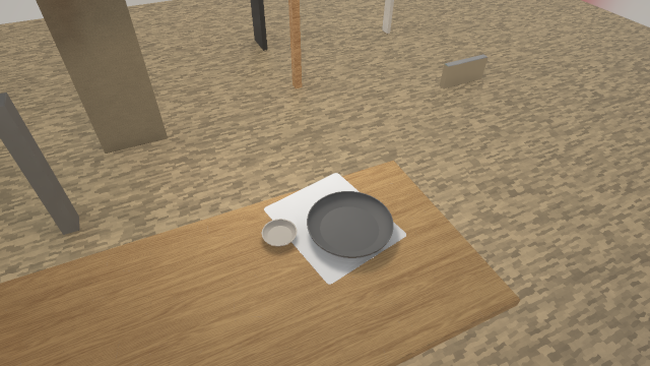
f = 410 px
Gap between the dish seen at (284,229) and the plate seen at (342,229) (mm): 29 mm
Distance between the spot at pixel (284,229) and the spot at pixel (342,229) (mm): 157 mm
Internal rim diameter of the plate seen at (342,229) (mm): 227 mm
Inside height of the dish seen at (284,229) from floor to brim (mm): 13 mm
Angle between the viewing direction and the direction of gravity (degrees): 47°
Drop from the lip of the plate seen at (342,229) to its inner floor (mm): 28 mm
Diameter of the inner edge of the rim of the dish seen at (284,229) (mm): 87 mm
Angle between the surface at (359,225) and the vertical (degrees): 90°
